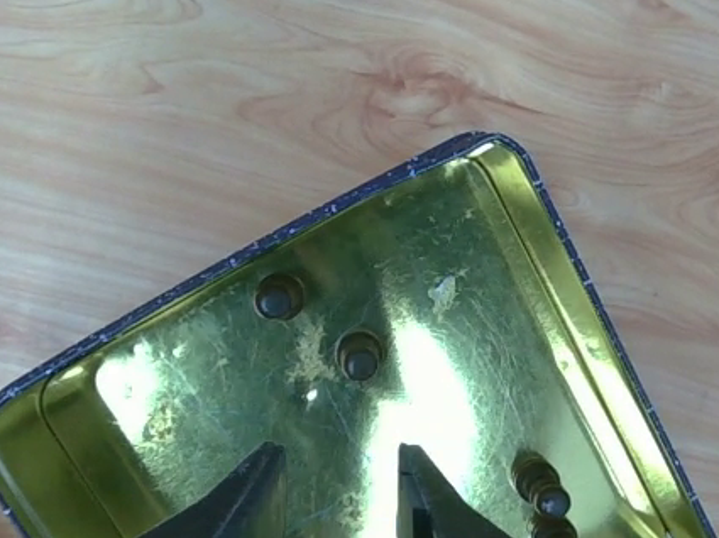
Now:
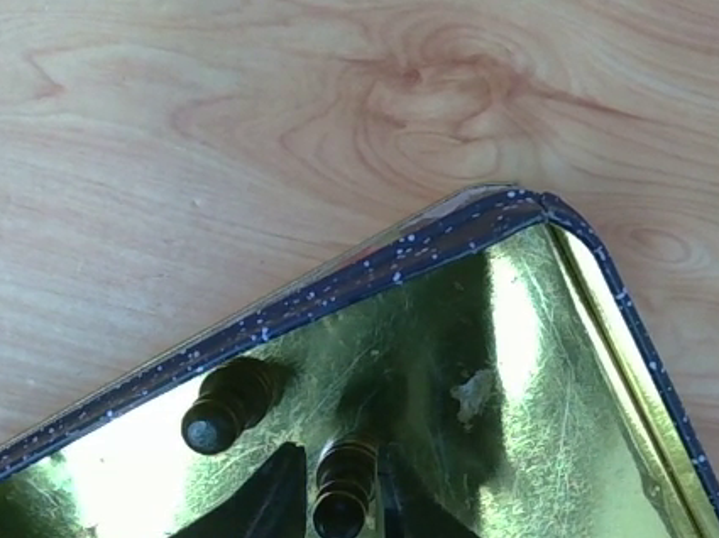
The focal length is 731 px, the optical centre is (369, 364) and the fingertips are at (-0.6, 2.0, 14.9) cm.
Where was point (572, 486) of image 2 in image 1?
[518, 368]
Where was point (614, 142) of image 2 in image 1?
[527, 128]
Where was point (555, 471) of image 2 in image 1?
[499, 347]
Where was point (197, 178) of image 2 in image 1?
[253, 149]
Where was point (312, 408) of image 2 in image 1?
[333, 307]
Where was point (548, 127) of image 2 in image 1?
[486, 118]
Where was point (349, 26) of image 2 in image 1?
[359, 52]
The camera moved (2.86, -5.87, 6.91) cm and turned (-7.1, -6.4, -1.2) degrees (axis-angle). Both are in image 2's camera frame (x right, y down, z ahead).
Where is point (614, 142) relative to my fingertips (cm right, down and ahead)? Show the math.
Same point in image 1: (527, 128)
Lens distortion: small
Without the rotation = (527, 128) rotated by (7.1, 6.4, 1.2) degrees = (632, 18)
Parallax in y = 18 - 142 = -124 px
Pixels from centre = 18 - 364 = -346 px
Depth = (focal length * move down - pixels from centre * move ahead) / parallax = (731 * (-5.87) - (-346) * 6.91) / (-124) = (-4290.97 - (-2390.86)) / (-124) = -1900.11 / (-124) = 15.3 cm
Right of the camera = (x - centre x) * depth / focal length = (614 - 369) * 15.3 / 731 = 5.1 cm
Down from the camera = (y - centre y) * depth / focal length = (142 - 364) * 15.3 / 731 = -4.6 cm
Offset = (right, down, depth) - fingertips = (5.1, -4.6, 15.3) - (-0.6, 2.0, 14.9) = (5.7, -6.6, 0.4) cm
Is that point where the fingertips would close? no
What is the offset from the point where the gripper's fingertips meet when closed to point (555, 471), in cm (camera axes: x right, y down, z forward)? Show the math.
Same point in image 1: (499, 347)
Lens distortion: small
Without the rotation = (499, 347) rotated by (7.1, 6.4, 1.2) degrees = (589, 258)
Parallax in y = 258 - 471 = -213 px
Pixels from centre = 258 - 364 = -106 px
Depth = (focal length * move down - pixels from centre * move ahead) / parallax = (731 * (-5.87) - (-106) * 6.91) / (-213) = (-4290.97 - (-732.46)) / (-213) = -3558.51 / (-213) = 16.7 cm
Right of the camera = (x - centre x) * depth / focal length = (555 - 369) * 16.7 / 731 = 4.2 cm
Down from the camera = (y - centre y) * depth / focal length = (471 - 364) * 16.7 / 731 = 2.4 cm
Offset = (right, down, depth) - fingertips = (4.2, 2.4, 16.7) - (-0.6, 2.0, 14.9) = (4.8, 0.4, 1.8) cm
Is that point where the fingertips would close? maybe
